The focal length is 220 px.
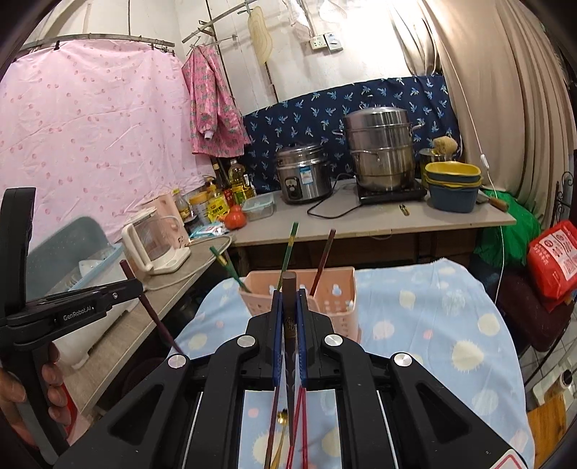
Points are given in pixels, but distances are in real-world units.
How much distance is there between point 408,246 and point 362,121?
50.1 cm

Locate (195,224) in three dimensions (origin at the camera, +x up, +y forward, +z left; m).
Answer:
(0.088, 1.014, 0.457)

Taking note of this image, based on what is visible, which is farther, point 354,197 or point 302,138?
point 302,138

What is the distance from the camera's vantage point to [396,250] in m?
0.798

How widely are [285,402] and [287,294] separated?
0.306m

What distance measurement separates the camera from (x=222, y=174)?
1.170 metres

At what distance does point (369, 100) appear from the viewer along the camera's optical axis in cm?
92.5

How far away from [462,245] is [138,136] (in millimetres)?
1482

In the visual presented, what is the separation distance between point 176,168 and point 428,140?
1314 mm

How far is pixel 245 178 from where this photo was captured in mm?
1133

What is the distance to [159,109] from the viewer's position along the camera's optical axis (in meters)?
0.881

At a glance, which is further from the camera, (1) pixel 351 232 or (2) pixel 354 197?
(2) pixel 354 197

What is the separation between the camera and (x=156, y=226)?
75.8cm

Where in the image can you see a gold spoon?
(282, 418)

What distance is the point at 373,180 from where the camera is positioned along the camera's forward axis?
0.809 metres

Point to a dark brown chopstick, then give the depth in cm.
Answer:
(289,285), 10.1 cm

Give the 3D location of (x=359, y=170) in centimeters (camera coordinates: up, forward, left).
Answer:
(28.9, 83.0, -27.6)

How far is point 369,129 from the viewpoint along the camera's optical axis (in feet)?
2.296

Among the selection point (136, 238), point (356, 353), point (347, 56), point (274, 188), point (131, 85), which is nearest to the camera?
point (356, 353)
